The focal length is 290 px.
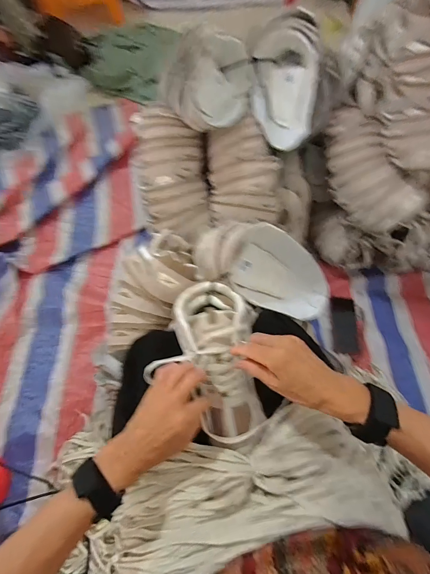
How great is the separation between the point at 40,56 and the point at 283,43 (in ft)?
3.632

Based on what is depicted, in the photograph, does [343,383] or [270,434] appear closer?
[343,383]

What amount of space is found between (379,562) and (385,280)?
2.349 ft

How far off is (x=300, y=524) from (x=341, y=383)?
16.5cm

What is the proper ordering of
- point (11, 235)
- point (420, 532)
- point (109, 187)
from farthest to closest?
point (109, 187), point (11, 235), point (420, 532)

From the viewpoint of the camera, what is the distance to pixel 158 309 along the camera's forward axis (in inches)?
20.51

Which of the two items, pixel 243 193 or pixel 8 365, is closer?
pixel 243 193

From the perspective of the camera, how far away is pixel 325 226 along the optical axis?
0.832 metres

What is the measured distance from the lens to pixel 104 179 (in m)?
0.976

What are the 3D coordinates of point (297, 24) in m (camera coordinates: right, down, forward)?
(0.185, -0.587, 0.645)

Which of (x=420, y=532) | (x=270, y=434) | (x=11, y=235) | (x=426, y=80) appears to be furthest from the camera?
(x=11, y=235)

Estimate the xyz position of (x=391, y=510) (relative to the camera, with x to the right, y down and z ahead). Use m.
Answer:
(0.214, 0.271, 0.349)

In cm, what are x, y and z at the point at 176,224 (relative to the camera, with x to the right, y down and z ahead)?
(-9.1, -14.9, 68.8)

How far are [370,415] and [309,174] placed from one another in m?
0.739

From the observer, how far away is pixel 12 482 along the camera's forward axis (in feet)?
1.998

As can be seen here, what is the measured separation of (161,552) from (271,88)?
88.7 cm

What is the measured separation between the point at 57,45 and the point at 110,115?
19.44 inches

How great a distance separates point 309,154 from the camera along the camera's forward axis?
85.2cm

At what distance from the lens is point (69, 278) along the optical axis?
818 mm

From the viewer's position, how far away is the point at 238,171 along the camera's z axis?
0.658m

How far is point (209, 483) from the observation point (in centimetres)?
34.3

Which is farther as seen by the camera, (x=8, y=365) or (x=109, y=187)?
(x=109, y=187)

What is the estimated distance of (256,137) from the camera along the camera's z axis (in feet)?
2.143
